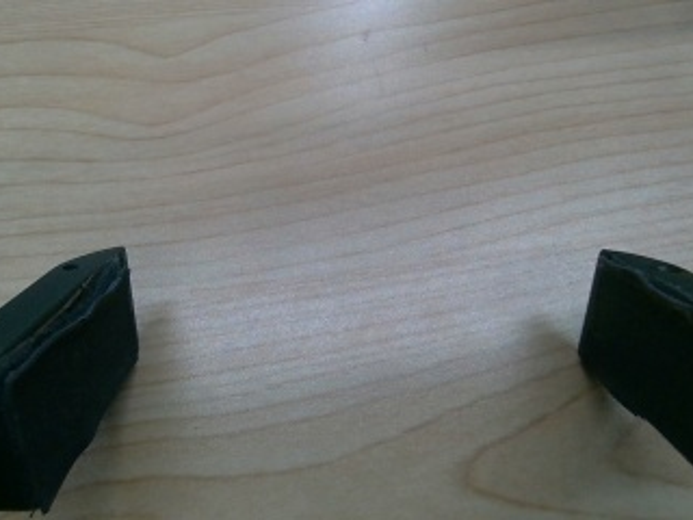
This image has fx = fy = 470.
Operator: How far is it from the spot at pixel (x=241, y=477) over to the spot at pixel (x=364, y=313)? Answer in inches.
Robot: Around 1.6 in.
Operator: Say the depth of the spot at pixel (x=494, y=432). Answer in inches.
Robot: About 3.7 in from the camera.
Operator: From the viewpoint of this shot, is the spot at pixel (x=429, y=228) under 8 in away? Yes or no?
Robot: Yes.
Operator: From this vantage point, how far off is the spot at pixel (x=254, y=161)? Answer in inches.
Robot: The camera is 4.6 in from the spot at pixel (x=254, y=161).
